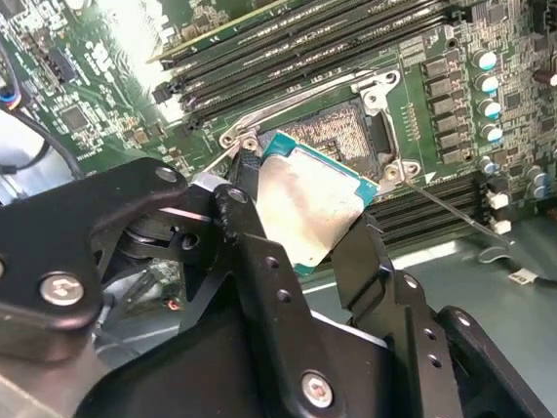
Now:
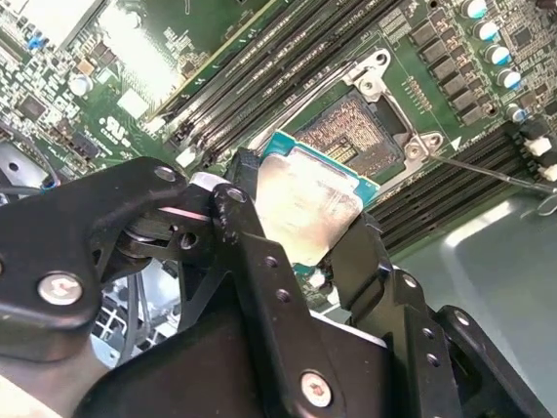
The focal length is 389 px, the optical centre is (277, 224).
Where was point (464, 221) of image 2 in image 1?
[413, 250]
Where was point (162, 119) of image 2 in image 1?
[161, 65]
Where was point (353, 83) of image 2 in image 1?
[359, 92]
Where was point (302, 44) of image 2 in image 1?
[324, 38]
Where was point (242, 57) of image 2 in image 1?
[261, 29]
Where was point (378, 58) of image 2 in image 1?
[389, 76]
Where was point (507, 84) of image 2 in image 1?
[490, 138]
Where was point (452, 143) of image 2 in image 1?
[426, 175]
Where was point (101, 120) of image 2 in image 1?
[89, 44]
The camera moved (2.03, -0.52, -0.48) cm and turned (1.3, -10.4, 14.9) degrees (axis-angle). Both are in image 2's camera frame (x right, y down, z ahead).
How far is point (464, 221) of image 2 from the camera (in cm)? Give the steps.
Match in image 1: (413, 250)
Lens distortion: small
With the camera's turn undone = (413, 250) rotated by (-1.3, 10.4, -14.9) degrees = (502, 213)
Disparity in x = 502 - 464 = 38 px
Pixels from centre = 502 - 277 = 225 px
Depth = (focal length × move right - pixels from centre × move ahead) / disparity = (389 × 2.03 - 225 × (-0.48)) / 38 = (789.67 - (-108)) / 38 = 897.67 / 38 = 23.6 cm
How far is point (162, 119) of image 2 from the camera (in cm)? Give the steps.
Match in image 1: (161, 65)
Lens distortion: small
With the camera's turn undone = (161, 65) rotated by (-1.3, 10.4, -14.9) degrees = (201, 106)
Disparity in x = 201 - 162 = 39 px
Pixels from centre = 201 - 277 = -76 px
Depth = (focal length × move right - pixels from centre × move ahead) / disparity = (389 × 2.03 - (-76) × (-0.48)) / 39 = (789.67 - 36.48) / 39 = 753.19 / 39 = 19.3 cm
